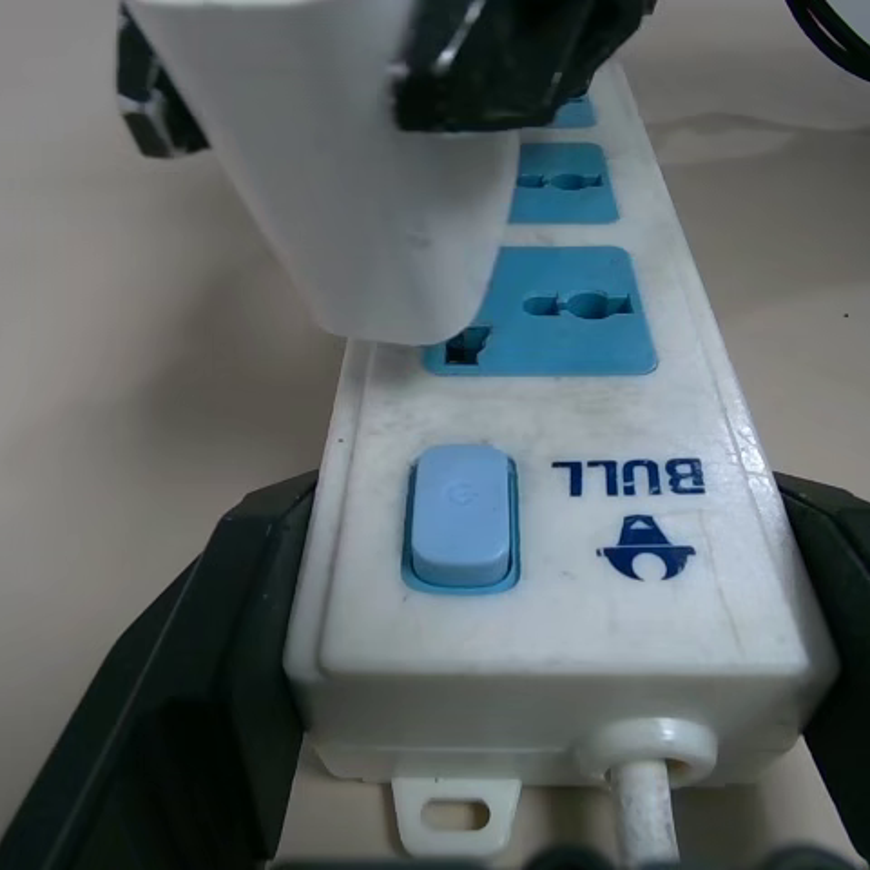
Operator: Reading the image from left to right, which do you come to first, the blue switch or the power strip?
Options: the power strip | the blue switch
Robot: the blue switch
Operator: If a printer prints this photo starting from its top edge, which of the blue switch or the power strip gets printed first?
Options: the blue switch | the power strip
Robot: the blue switch
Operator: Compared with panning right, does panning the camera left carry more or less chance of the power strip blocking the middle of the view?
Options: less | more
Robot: less
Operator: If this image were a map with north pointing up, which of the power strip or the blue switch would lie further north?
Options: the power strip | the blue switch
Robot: the blue switch
